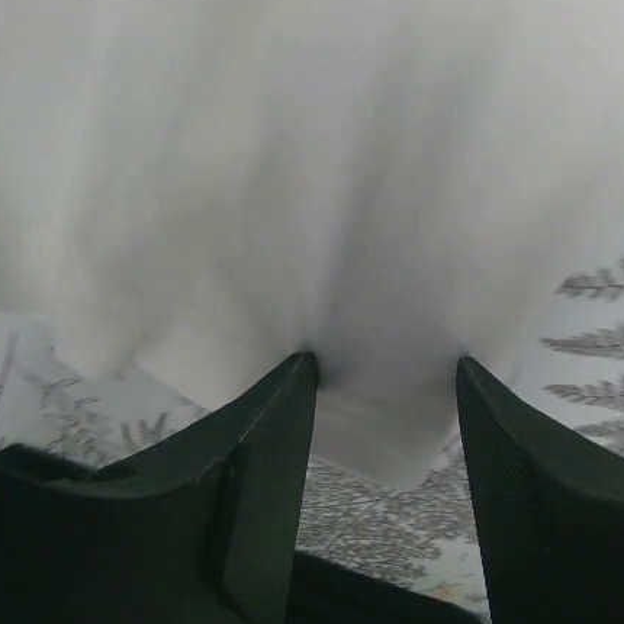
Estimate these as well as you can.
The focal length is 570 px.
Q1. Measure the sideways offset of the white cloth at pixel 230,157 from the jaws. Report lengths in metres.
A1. 0.031 to the left

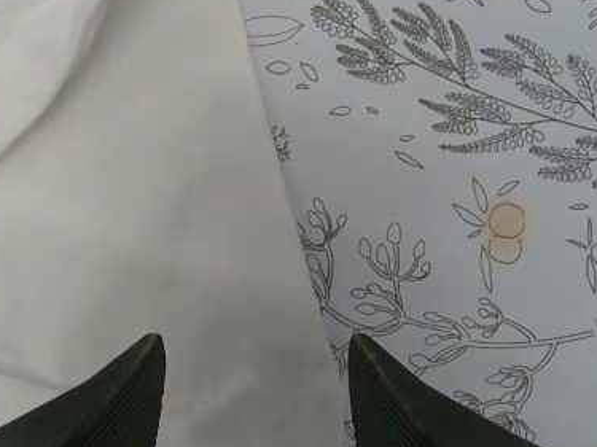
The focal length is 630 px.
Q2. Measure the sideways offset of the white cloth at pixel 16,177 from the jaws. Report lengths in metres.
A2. 0.069 to the left

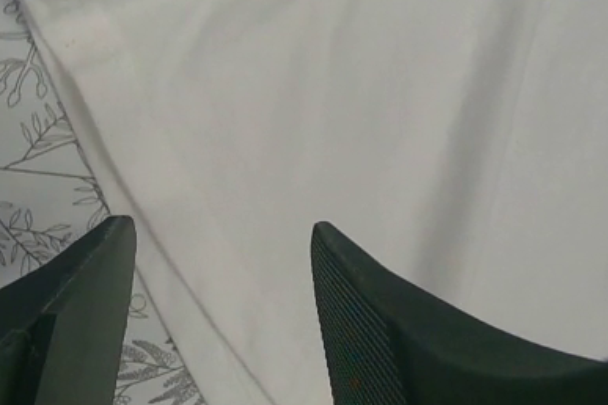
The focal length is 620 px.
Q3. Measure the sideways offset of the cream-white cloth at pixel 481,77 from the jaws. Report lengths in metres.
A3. 0.115 to the right

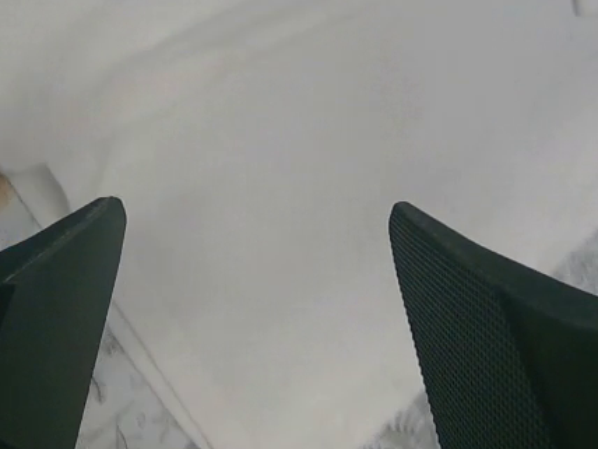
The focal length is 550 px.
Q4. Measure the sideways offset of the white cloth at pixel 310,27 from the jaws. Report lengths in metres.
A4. 0.032 to the right

